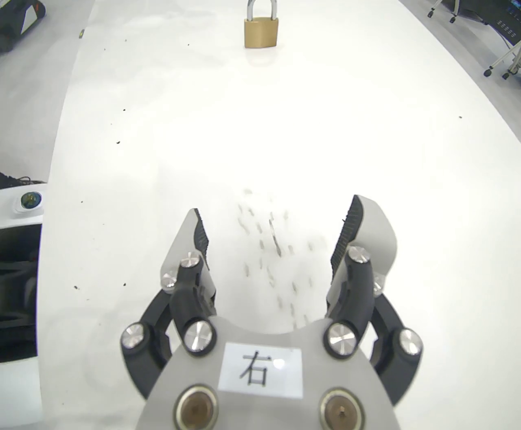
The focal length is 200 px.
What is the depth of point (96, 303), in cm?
14.0
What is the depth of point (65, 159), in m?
0.188
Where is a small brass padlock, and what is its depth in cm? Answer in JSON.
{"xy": [261, 31], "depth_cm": 24.9}
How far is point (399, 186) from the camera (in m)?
0.196
